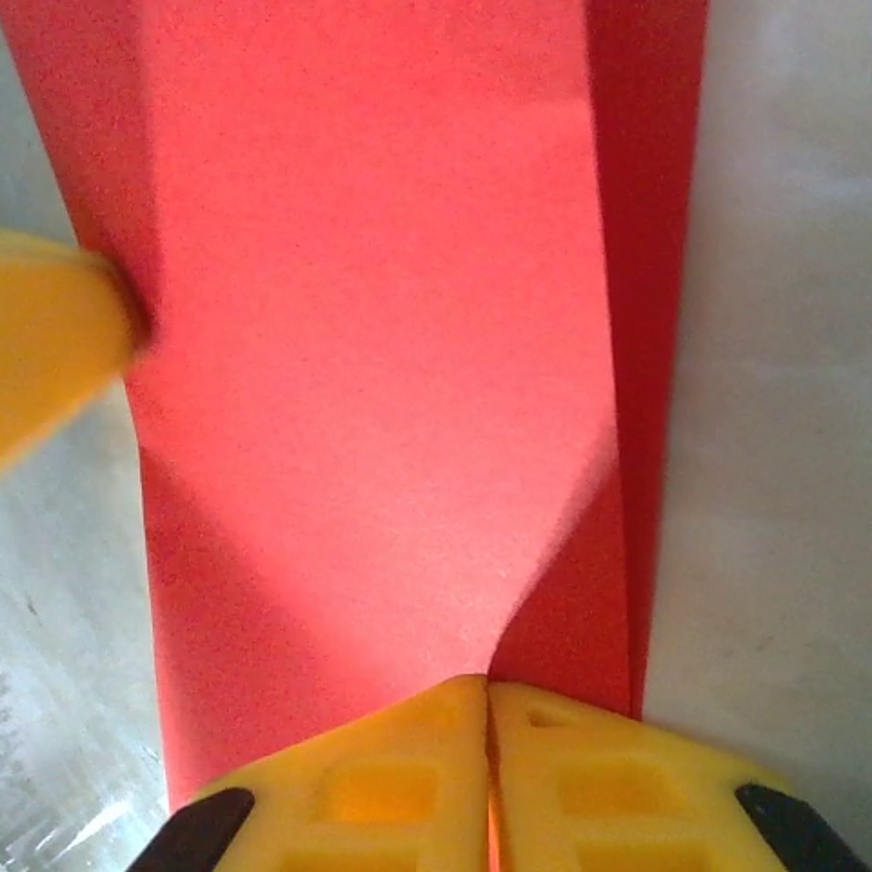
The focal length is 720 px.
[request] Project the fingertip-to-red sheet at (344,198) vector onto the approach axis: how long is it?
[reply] 0.014 metres.
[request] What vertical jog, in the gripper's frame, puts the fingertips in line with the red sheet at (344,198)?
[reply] 0.062 metres up.
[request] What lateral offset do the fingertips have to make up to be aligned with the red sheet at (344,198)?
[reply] 0.018 metres to the left.
